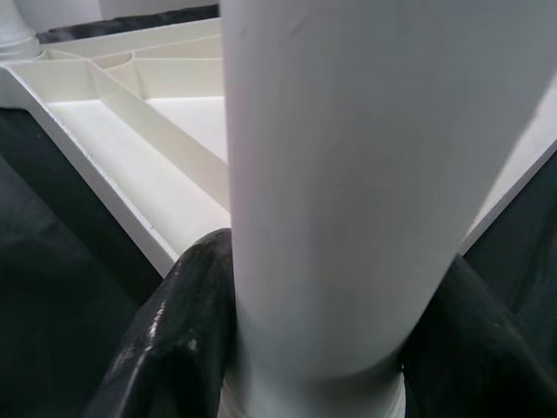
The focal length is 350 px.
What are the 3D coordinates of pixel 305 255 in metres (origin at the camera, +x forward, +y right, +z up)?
(0.052, 0.004, -0.007)

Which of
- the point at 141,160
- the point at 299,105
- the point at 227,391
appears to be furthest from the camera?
the point at 141,160

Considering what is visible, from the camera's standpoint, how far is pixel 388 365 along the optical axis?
6.4cm

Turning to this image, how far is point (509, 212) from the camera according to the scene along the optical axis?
196 millimetres

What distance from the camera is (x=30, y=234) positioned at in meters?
0.17

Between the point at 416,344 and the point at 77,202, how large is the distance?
0.599 feet

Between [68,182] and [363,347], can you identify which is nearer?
[363,347]

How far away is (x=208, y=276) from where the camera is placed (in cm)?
6.3

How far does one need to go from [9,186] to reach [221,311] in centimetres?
19.6

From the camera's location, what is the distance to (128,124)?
0.25 metres

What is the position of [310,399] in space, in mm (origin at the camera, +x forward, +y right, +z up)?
(65, 6, -36)

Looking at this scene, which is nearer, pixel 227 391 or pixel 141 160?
pixel 227 391

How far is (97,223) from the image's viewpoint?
175 millimetres

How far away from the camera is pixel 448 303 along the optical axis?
59mm

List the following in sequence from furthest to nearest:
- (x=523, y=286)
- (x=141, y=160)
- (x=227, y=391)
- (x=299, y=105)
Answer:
(x=141, y=160)
(x=523, y=286)
(x=227, y=391)
(x=299, y=105)

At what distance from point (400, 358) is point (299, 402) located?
0.02 m

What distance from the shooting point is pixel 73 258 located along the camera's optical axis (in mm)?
158

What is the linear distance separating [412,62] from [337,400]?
0.06 metres

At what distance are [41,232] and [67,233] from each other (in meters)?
0.01

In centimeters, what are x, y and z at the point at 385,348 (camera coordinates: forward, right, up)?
(6.1, 1.9, -2.5)

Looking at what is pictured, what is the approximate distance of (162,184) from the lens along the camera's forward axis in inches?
7.99

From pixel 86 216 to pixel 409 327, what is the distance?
0.17 meters
